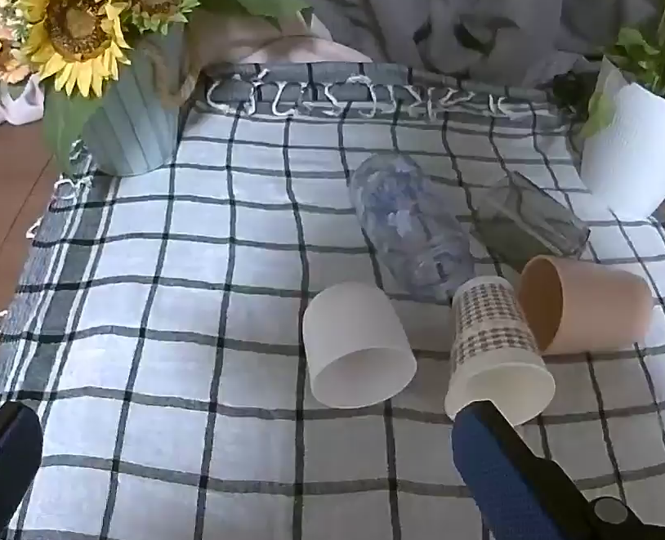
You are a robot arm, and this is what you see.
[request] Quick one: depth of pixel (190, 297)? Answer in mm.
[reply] 385 millimetres
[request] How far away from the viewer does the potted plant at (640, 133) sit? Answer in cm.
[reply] 42.8 centimetres
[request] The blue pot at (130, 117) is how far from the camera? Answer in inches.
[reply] 16.8 inches
